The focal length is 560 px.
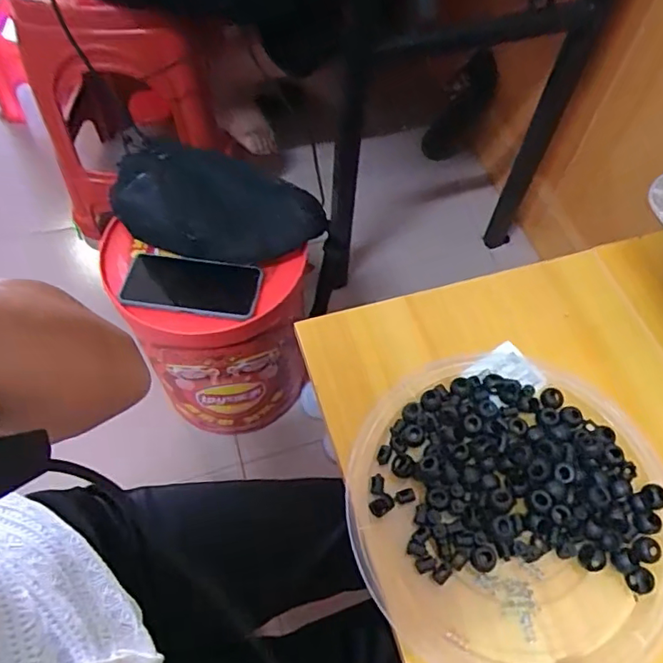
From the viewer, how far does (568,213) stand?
1.13 meters

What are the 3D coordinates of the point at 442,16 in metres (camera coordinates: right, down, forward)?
(0.161, -0.455, 0.811)

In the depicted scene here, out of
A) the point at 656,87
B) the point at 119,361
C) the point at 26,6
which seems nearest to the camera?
the point at 119,361

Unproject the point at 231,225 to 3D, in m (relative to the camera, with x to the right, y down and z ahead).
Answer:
(-0.125, -0.132, 0.697)

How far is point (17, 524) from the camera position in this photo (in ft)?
1.37

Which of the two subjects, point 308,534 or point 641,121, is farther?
point 641,121

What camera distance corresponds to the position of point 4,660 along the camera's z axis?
1.090 ft

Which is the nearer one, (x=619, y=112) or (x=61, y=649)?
(x=61, y=649)

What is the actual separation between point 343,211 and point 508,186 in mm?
342

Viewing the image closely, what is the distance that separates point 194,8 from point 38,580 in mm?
861

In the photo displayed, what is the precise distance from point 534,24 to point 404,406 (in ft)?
2.16

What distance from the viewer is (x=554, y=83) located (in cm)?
90.4

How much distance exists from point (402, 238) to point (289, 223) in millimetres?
578

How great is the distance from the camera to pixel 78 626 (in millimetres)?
377

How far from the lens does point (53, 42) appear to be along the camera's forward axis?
845 millimetres

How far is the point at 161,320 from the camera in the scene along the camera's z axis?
2.183 ft

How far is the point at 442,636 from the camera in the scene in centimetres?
37.1

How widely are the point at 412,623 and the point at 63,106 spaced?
950 mm

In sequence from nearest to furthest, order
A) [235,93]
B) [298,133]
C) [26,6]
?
1. [26,6]
2. [235,93]
3. [298,133]

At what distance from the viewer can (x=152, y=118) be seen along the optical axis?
1.04m

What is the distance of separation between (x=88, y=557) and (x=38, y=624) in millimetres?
84

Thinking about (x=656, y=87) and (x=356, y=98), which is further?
(x=356, y=98)

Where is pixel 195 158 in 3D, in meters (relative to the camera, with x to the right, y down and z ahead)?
(-0.176, -0.224, 0.726)
